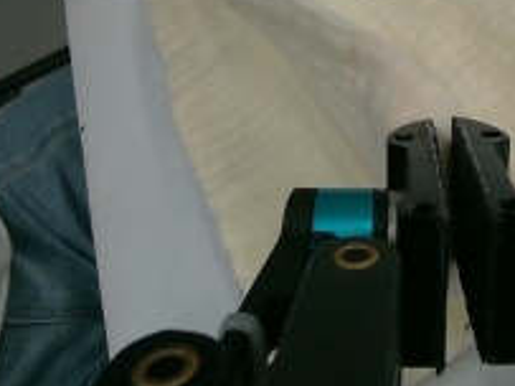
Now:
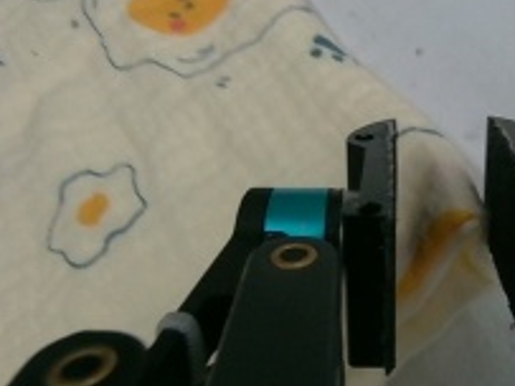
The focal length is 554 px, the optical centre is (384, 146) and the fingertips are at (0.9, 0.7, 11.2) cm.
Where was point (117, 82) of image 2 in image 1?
[376, 1]
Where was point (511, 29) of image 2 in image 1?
out of view
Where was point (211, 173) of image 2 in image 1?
[472, 54]
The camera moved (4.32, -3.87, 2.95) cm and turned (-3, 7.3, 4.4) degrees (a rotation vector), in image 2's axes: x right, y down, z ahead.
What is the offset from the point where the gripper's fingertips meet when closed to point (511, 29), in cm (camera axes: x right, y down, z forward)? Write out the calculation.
Match in image 1: out of view, so can't triangulate
Estimated depth ~ 15.3 cm
Right of the camera = (x - centre x) * depth / focal length = (511 - 384) * 15.3 / 554 = 3.5 cm
Down from the camera = (y - centre y) * depth / focal length = (29 - 146) * 15.3 / 554 = -3.2 cm
From the fingertips = (right, down, depth) - fingertips = (3.5, -3.2, 15.3) - (0.9, 0.7, 11.2) = (2.6, -3.9, 4.1) cm
Between the fingers? no
